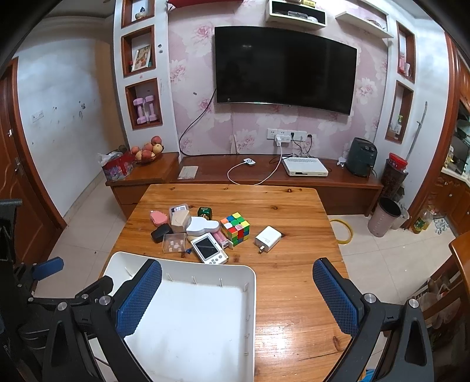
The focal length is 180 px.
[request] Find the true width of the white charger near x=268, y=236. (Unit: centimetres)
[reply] Looks like 6.3 centimetres.
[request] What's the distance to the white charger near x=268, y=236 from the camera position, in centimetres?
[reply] The depth is 44.5 centimetres.
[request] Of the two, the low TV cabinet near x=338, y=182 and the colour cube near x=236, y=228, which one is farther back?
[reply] I think the low TV cabinet.
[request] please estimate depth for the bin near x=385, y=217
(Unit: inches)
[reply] 43.1 inches, roughly.
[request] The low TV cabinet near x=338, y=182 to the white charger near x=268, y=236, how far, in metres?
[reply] 1.032 metres or so.
